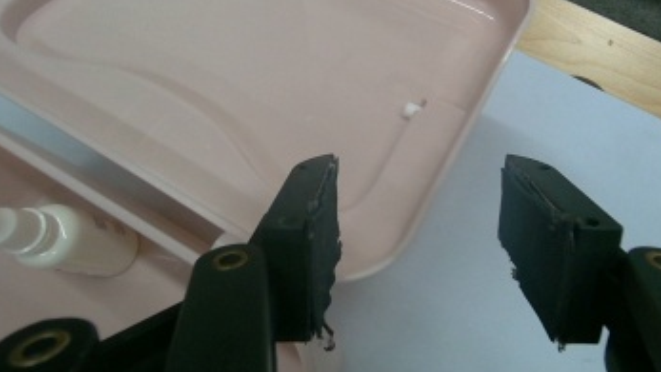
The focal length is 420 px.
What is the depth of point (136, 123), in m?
0.158
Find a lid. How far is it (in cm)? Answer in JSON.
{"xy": [229, 54], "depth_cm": 17.8}
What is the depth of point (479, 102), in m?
0.152
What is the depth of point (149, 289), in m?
0.230
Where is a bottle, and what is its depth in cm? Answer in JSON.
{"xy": [56, 235], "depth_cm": 18.4}
